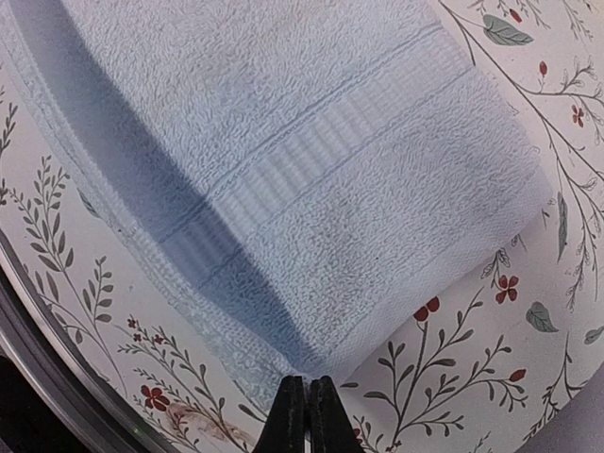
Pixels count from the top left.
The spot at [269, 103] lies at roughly 4.3 in from the camera.
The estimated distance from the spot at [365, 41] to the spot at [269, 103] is 1.8 in.
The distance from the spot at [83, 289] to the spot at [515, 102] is 8.5 in.
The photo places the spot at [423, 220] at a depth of 4.6 in.
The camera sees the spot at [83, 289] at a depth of 4.7 in.
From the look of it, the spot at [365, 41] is 4.3 in from the camera.
